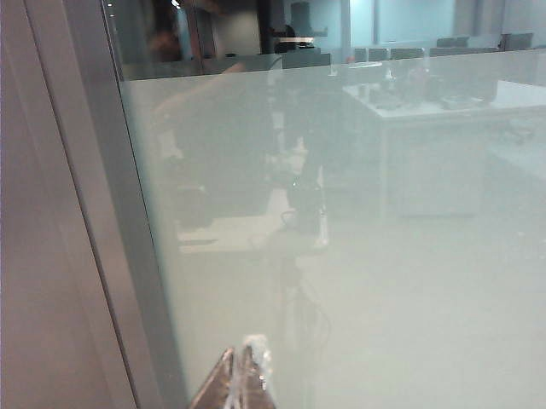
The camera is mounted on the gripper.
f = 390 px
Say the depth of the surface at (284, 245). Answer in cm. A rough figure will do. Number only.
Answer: 40
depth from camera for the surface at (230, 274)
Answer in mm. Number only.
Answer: 417
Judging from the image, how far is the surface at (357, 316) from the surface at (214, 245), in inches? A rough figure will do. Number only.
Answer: 7
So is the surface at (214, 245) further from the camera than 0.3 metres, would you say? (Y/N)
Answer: Y.
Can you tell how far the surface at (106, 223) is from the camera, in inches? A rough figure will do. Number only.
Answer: 14
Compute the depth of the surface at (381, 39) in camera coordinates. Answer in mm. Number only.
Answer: 328
